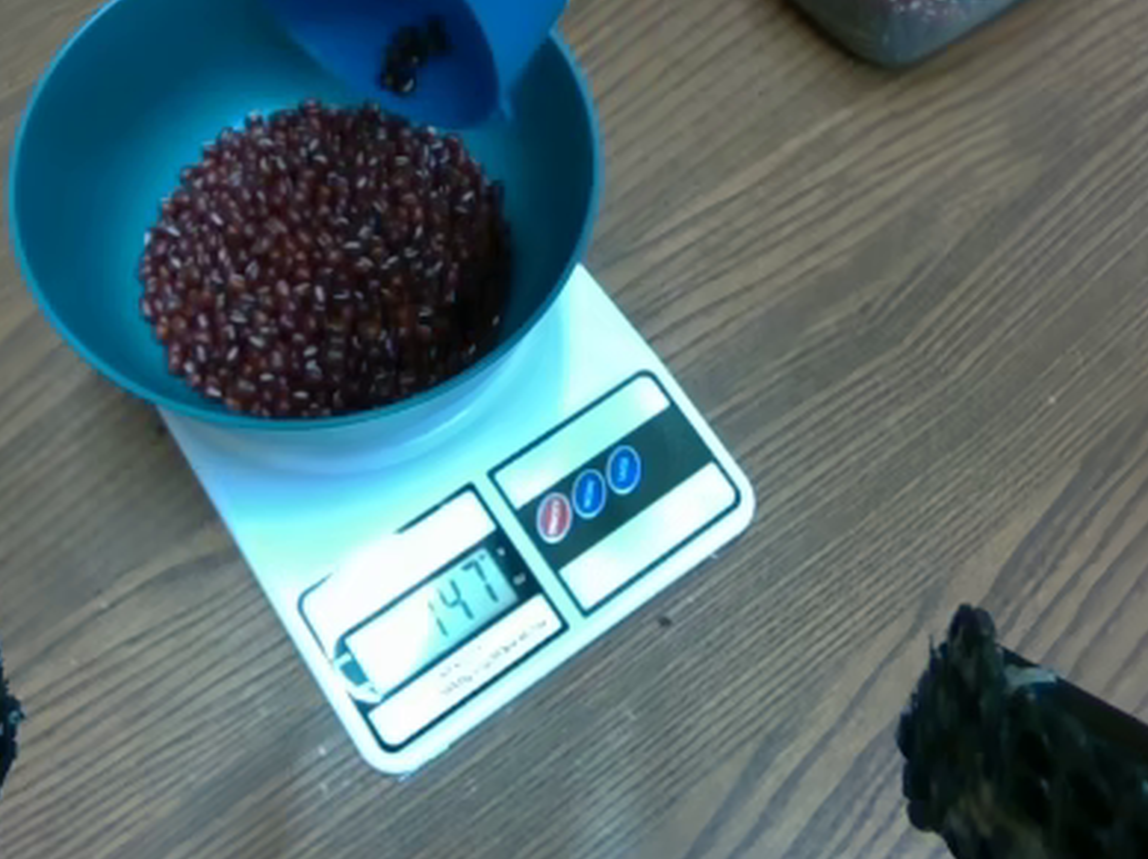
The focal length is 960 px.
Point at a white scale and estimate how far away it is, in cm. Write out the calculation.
Location: (464, 535)
Edge pixels: (274, 603), (663, 369)
Apparent size = √((663 - 274)² + (603 - 369)²) = 454 px
Physical size ≈ 15.1 cm
Depth = focal length · physical size / apparent size = 960 · 15.1 / 454 = 31.9 cm
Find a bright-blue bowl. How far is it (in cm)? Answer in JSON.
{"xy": [184, 60], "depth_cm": 31.9}
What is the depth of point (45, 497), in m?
0.334
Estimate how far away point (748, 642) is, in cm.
31.6
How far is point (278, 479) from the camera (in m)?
0.314
